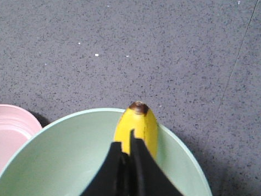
By my estimate, the bowl at (58, 170) is thirty centimetres from the camera.
The additional distance from the camera to the banana at (138, 123), beyond point (121, 169), is thirteen centimetres.
Point (173, 10) appears at a camera distance of forty-six centimetres.
Relative to point (47, 131), point (17, 39) is further back by twenty-three centimetres.
